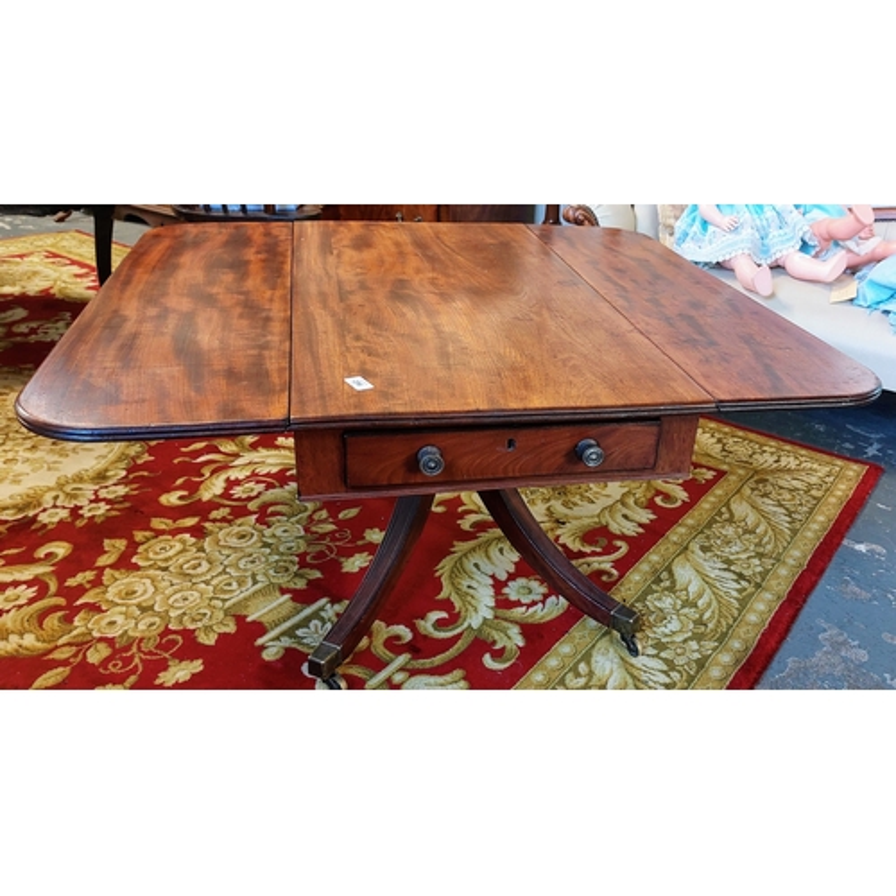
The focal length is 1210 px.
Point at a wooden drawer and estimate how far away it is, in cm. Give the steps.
Position in the image: (499, 454)
Opposite edges: (344, 457), (656, 447)
Size in pixels = sqrt((656 - 344)^2 + (457 - 447)^2) = 312 px
Real size: about 36.4 cm
Depth = focal length * real size / size in pixels = 1210 * 36.4 / 312 = 141.2 cm
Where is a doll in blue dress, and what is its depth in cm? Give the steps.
Position in the image: (755, 244)
Opposite edges: (676, 226), (844, 262)
Size in pixels = sqrt((844 - 676)^2 + (262 - 226)^2) = 172 px
Real size: about 34.8 cm
Depth = focal length * real size / size in pixels = 1210 * 34.8 / 172 = 244.8 cm
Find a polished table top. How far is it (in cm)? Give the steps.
Position in the image: (413, 336)
Opposite edges: (54, 350), (857, 364)
Size in pixels = sqrt((857 - 54)^2 + (364 - 350)^2) = 803 px
Real size: about 100.5 cm
Depth = focal length * real size / size in pixels = 1210 * 100.5 / 803 = 151.4 cm
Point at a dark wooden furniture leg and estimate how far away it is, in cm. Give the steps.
Position in the image: (371, 588)
Opposite edges: (321, 680), (425, 495)
Size in pixels = sqrt((425 - 321)^2 + (680 - 495)^2) = 212 px
Real size: about 29.8 cm
Depth = focal length * real size / size in pixels = 1210 * 29.8 / 212 = 170.1 cm
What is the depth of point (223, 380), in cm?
136.5
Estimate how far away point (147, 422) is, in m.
1.284
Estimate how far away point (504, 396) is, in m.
1.373
